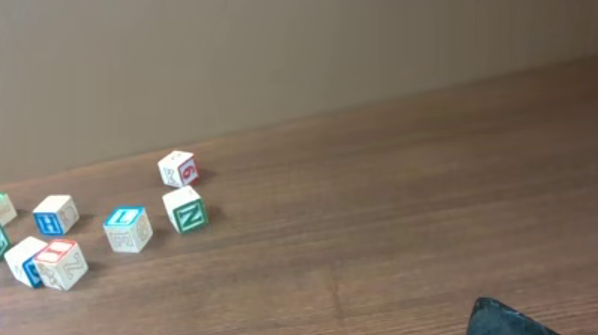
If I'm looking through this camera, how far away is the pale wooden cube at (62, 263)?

41.2 centimeters

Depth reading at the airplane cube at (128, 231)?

43.5 centimeters

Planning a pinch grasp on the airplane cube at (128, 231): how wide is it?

4.2 centimeters

